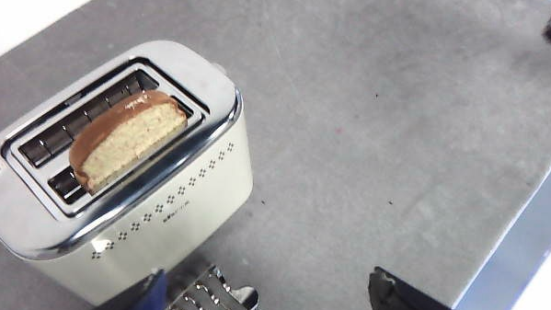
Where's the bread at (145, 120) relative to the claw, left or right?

Left

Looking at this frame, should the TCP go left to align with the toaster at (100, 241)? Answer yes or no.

Yes

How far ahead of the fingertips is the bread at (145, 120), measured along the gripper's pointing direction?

23.1 centimetres

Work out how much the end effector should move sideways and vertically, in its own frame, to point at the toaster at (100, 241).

Left by 14.4 centimetres / down by 8.9 centimetres

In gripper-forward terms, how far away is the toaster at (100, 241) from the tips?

21.0 centimetres

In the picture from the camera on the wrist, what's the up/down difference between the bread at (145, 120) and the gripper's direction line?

Up by 1.1 centimetres

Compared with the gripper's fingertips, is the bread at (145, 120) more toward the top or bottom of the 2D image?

Top

